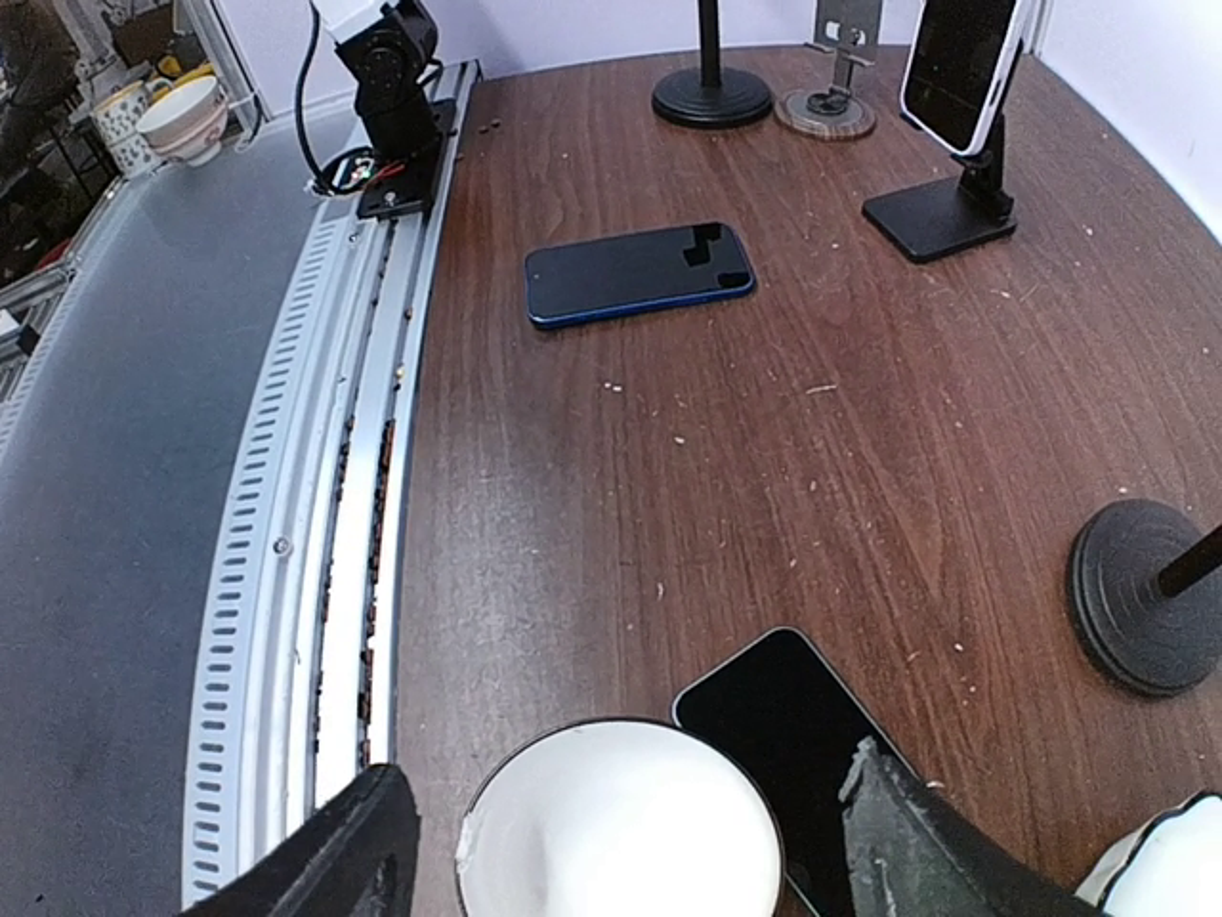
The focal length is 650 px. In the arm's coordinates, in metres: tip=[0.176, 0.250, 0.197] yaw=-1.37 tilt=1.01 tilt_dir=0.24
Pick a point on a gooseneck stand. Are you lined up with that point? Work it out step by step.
Gooseneck stand: pixel (1142, 583)
Where the gripper would land, going straight down: (658, 822)
Gap right in the image: about 0.255 m
Gap up in the image: about 0.078 m
Image right, in the arm's axes = (cos(yaw), sin(yaw)) = (cos(-1.37), sin(-1.37)) = (0.199, -0.980)
Image up, in the arm's axes = (-sin(yaw), cos(yaw)) = (0.980, 0.199)
Move = gap right * image right + gap up * image up = 0.255 * (0.199, -0.980) + 0.078 * (0.980, 0.199) = (0.127, -0.234) m
Target = tip + move = (0.176, 0.250) + (0.127, -0.234) = (0.303, 0.016) m
Length of the move = sqrt(0.127^2 + (-0.234)^2) = 0.266 m
Lined up (within 0.02 m)? 0.266 >= 0.02, so no
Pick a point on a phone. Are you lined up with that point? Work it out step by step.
Phone: pixel (684, 266)
Where the gripper would land, going straight down: (658, 822)
Gap right in the image: about 0.029 m
Gap up in the image: about 0.329 m
Image right, in the arm's axes = (cos(yaw), sin(yaw)) = (cos(-1.37), sin(-1.37)) = (0.199, -0.980)
Image up, in the arm's axes = (-sin(yaw), cos(yaw)) = (0.980, 0.199)
Move = gap right * image right + gap up * image up = 0.029 * (0.199, -0.980) + 0.329 * (0.980, 0.199) = (0.328, 0.037) m
Target = tip + move = (0.176, 0.250) + (0.328, 0.037) = (0.504, 0.287) m
Length of the move = sqrt(0.328^2 + 0.037^2) = 0.330 m
Lined up (within 0.02 m)? 0.330 >= 0.02, so no
